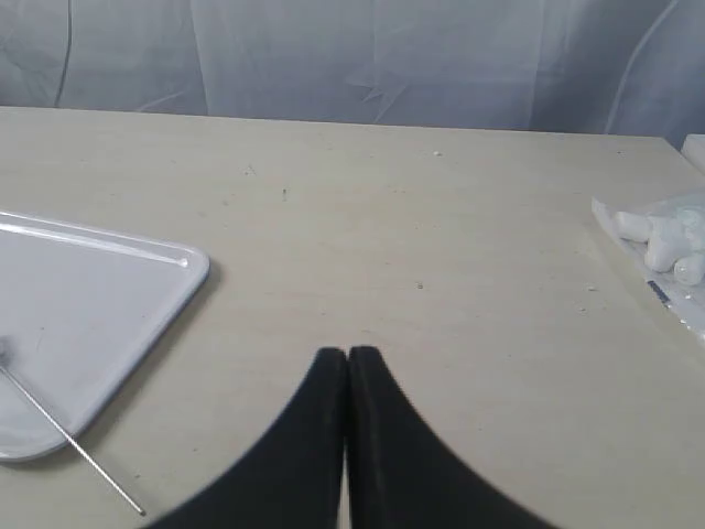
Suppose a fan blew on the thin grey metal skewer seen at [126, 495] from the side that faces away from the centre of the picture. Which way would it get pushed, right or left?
right
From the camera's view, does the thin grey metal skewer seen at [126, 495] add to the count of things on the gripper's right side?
no
